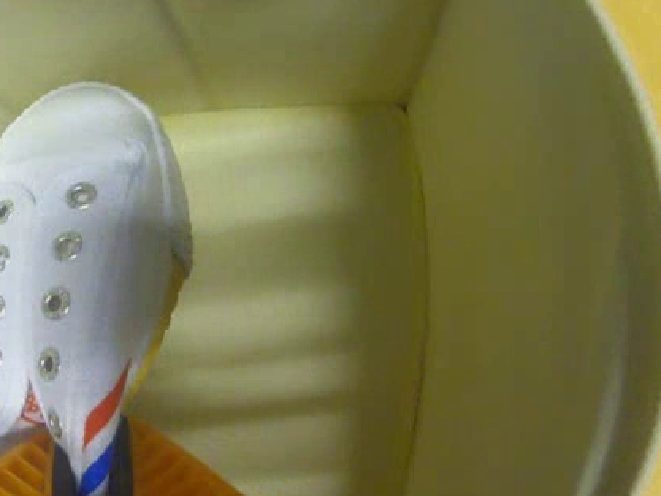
<question>Which of the point at (267, 206) and the point at (99, 16) is at the front, depth-wise?</question>
<answer>the point at (99, 16)</answer>
<question>How far apart are the point at (267, 206) and the point at (217, 382) in real space, point to point? Round it.</question>
<answer>10 cm</answer>
<question>What depth does the camera see the point at (206, 200) at? Round it.</question>
<answer>25 cm</answer>
<question>Guess how far the point at (365, 305) is from the lens. Round it.</question>
<answer>25 cm</answer>
<question>please estimate depth for the point at (309, 86)
Round it.</question>
<answer>23 cm</answer>
<question>From this vantage point, how far off is the point at (397, 175)? Round it.</question>
<answer>26 cm</answer>
<question>Checking: how far is the point at (217, 382) from my camera right now? Round it.</question>
<answer>24 cm</answer>
